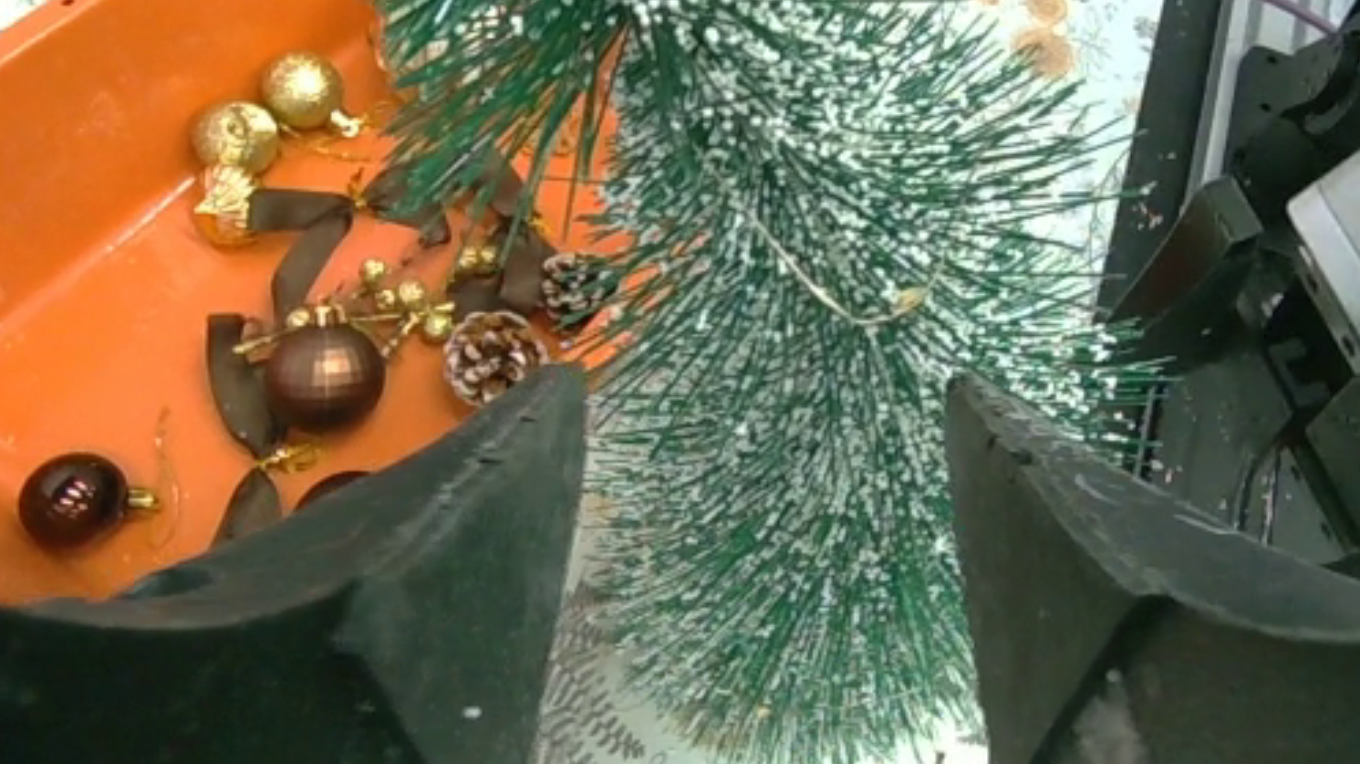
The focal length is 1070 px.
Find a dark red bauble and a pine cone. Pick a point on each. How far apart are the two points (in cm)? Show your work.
Dark red bauble: pixel (327, 368), depth ≈ 43.8 cm
Pine cone: pixel (491, 349), depth ≈ 45.8 cm
Offset in the image plane ≈ 6.3 cm
Depth offset = 45.8 - 43.8 = 2.0 cm
Distance = √(offset in the image plane² + depth offset²) = √(6.3² + 2.0²) = 6.6 cm
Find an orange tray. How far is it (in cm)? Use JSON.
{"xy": [61, 288], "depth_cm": 48.1}
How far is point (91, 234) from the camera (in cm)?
48.7
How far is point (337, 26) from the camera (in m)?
0.554
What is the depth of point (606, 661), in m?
0.440
